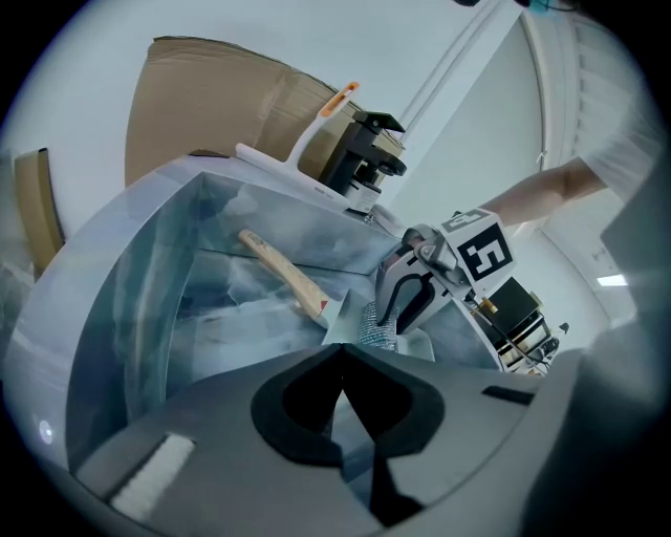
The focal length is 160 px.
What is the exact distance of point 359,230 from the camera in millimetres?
307

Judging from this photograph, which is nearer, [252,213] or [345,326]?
[252,213]

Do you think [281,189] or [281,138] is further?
[281,138]

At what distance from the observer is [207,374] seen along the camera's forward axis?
0.369ft

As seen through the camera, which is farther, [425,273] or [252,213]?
[252,213]

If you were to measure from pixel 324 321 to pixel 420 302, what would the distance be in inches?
5.56

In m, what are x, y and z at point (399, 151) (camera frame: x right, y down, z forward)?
(0.160, -0.298, 0.338)

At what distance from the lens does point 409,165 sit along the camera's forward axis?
0.385 m

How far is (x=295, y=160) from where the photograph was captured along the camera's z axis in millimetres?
235

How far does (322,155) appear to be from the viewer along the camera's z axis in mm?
299

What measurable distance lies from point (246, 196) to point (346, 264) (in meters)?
0.249

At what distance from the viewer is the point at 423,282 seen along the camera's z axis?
20.5cm

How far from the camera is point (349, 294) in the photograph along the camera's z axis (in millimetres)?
292

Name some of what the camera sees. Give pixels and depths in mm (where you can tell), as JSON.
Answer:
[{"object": "cardboard box", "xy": [210, 105]}, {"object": "pan", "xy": [341, 322], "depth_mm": 252}]

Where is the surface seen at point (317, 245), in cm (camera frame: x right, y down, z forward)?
(-3.9, -4.2, 30.0)

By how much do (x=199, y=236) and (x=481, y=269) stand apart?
0.383 meters

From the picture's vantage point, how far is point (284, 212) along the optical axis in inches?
9.03

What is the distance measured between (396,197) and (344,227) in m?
0.294
